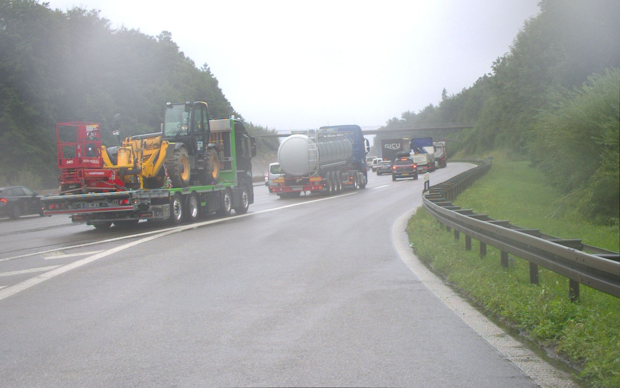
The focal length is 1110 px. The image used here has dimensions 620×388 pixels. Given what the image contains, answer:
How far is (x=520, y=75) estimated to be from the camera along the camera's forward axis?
64050 mm

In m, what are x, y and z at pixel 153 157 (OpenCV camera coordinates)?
(-4.50, -0.93, 32.21)

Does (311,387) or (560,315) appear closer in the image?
(311,387)

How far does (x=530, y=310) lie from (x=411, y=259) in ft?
26.4

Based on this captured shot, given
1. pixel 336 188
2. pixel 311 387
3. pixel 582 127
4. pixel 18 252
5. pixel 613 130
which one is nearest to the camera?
pixel 311 387

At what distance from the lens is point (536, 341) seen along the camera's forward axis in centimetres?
974

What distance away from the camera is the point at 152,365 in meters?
8.79

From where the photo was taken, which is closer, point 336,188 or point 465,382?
point 465,382

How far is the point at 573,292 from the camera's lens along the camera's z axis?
12.4 meters

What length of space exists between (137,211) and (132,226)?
294 cm

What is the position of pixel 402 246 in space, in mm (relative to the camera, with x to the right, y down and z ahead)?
(1899, 1122, 22155)

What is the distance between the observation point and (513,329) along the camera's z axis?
11.1m

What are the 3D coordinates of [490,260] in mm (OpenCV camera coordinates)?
(2776, 1055, 16788)

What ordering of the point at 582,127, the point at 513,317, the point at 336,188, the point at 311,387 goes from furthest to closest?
the point at 336,188 → the point at 582,127 → the point at 513,317 → the point at 311,387

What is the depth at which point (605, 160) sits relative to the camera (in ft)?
99.7

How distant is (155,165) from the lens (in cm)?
3133

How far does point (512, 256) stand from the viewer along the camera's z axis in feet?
50.2

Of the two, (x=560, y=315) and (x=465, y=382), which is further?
(x=560, y=315)

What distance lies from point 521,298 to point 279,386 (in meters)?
4.05

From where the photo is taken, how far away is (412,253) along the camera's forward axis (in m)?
20.4

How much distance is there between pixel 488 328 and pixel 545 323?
0.72 meters

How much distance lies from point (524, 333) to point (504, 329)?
12.8 inches

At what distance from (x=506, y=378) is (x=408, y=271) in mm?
8630
